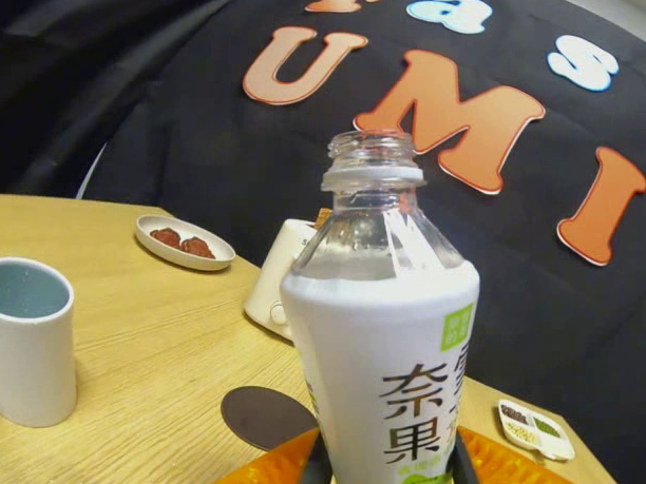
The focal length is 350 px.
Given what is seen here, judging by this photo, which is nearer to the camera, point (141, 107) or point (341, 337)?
point (341, 337)

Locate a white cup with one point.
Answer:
(22,341)

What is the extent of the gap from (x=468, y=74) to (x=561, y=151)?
0.870 feet

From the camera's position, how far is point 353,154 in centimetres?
9.5

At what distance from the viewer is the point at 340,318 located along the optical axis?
79 millimetres

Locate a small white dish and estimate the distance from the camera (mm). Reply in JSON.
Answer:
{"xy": [536, 429], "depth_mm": 361}

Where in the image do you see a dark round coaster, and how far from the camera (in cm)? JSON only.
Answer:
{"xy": [265, 415], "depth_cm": 25.9}

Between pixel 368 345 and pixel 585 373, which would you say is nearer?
pixel 368 345

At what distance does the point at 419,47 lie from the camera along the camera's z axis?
0.63 m

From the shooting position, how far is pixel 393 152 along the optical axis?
3.66 inches

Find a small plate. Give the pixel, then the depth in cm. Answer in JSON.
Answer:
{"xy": [185, 243], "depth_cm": 53.5}

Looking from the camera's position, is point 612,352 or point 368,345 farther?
point 612,352

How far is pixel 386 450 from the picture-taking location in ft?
0.28

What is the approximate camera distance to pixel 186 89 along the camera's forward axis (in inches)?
31.50

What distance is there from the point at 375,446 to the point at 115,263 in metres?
0.45

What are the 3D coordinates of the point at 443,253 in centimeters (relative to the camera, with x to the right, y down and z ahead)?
(3.1, 0.3, 8.7)

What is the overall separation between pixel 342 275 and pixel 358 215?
0.02m

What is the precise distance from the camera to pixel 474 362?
0.59 meters

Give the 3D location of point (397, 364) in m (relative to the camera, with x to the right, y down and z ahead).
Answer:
(0.018, 0.034, 0.078)

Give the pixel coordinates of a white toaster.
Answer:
(276,281)

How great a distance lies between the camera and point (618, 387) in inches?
19.05

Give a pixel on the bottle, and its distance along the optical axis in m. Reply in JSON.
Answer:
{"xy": [383, 370], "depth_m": 0.079}

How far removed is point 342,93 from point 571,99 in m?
0.49
